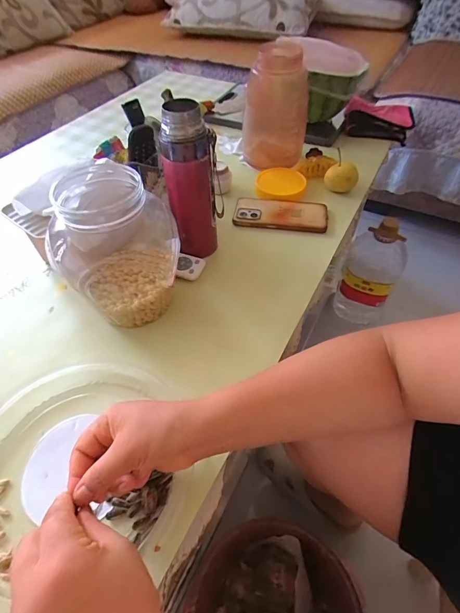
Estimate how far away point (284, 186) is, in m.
0.627
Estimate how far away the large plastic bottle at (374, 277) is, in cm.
96.1
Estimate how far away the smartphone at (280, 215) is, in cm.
59.4
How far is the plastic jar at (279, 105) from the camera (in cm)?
63.4
